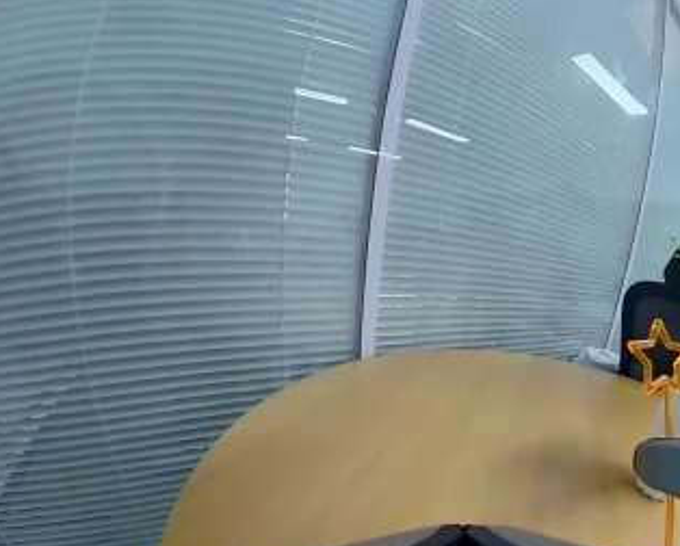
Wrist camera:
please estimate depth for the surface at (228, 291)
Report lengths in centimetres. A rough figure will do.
64 centimetres
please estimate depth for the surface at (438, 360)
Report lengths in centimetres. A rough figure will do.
68 centimetres
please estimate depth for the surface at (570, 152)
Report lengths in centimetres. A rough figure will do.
82 centimetres
